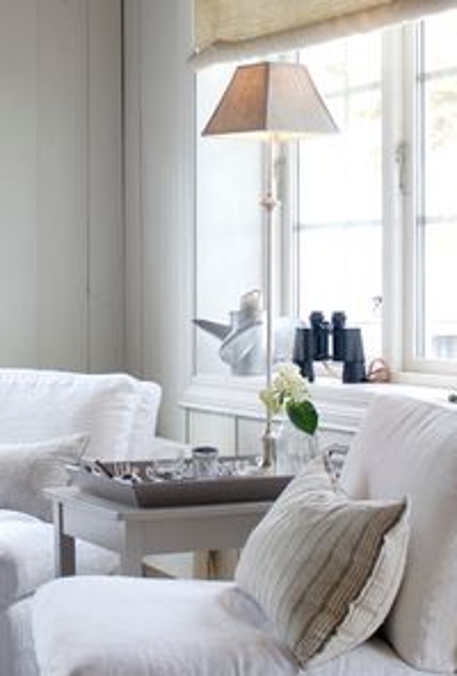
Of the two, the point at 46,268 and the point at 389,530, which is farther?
the point at 46,268

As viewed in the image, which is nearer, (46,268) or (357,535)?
(357,535)

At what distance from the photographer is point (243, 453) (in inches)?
195

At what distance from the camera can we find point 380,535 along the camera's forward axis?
3.01 metres

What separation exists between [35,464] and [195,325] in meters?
0.85

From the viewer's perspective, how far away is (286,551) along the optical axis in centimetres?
314

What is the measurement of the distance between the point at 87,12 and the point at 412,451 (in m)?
2.75

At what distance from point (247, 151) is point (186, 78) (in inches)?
11.6

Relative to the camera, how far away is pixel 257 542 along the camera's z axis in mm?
3313

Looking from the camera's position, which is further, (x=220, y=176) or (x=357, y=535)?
(x=220, y=176)

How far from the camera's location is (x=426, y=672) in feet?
9.87

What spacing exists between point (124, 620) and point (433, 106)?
175 centimetres

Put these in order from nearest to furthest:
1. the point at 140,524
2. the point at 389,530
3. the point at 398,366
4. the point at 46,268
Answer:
the point at 389,530
the point at 140,524
the point at 398,366
the point at 46,268

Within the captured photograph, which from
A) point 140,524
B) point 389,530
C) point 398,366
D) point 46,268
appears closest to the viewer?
point 389,530

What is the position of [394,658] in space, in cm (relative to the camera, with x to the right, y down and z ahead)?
(28, 55, 303)

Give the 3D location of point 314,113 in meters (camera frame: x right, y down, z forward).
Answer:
(0.21, -0.54, 4.17)

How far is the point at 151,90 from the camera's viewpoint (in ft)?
17.9

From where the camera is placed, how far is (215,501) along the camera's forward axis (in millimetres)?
3816

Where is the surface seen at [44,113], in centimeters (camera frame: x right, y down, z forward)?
(-59, -72, 552)

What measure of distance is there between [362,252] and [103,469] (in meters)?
1.08

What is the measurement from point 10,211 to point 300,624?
9.06 feet

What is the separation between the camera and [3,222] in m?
5.47

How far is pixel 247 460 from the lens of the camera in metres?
4.13
